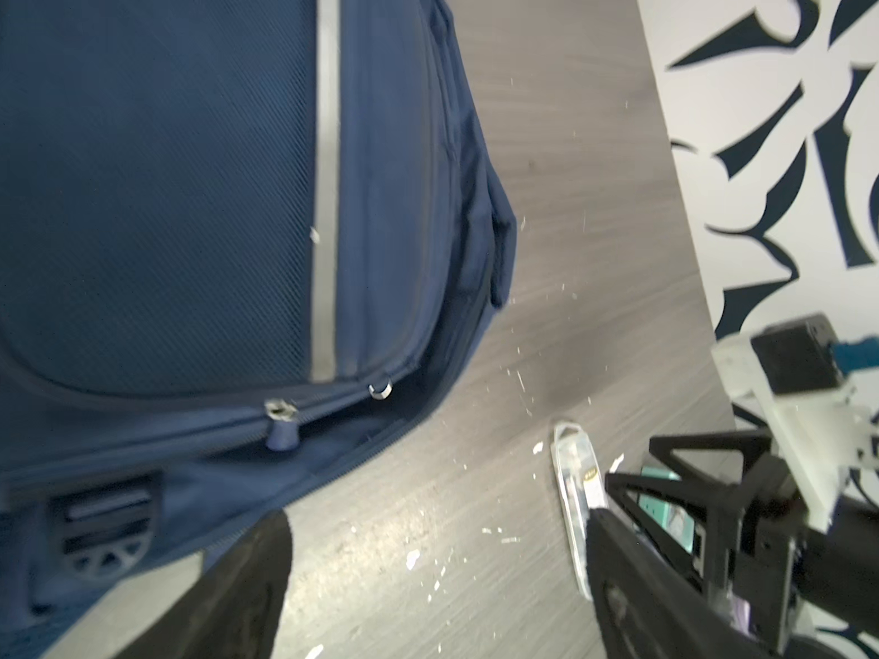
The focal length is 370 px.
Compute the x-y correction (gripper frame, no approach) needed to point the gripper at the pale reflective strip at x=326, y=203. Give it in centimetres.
Left 4.3 centimetres and up 5.9 centimetres
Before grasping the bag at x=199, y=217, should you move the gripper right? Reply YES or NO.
NO
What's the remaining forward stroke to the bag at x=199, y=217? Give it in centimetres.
Approximately 7.8 centimetres
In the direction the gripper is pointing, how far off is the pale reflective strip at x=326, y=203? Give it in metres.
Approximately 0.101 metres
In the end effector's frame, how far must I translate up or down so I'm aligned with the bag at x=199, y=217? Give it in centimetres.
Up 5.8 centimetres
